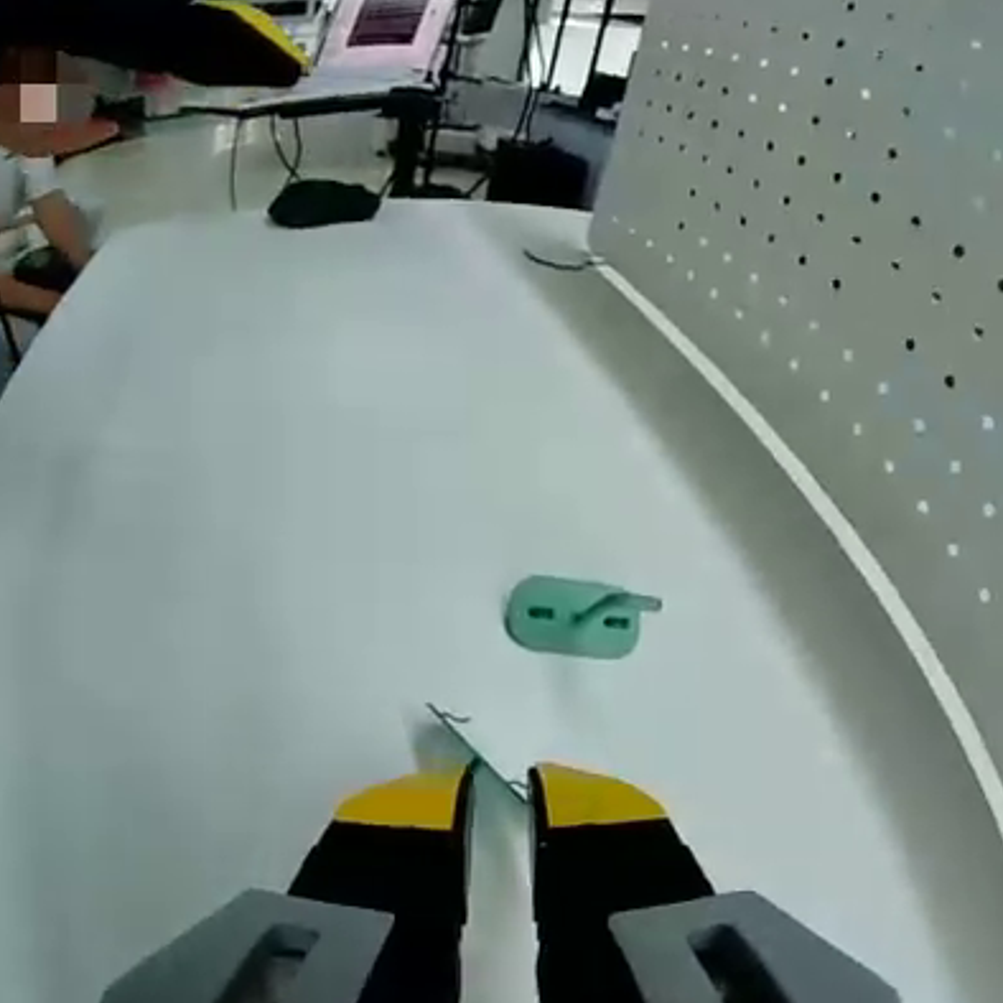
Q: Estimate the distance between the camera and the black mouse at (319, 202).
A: approx. 38 cm
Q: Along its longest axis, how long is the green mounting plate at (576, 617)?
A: approx. 5 cm
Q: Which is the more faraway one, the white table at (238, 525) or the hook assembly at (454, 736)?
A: the white table
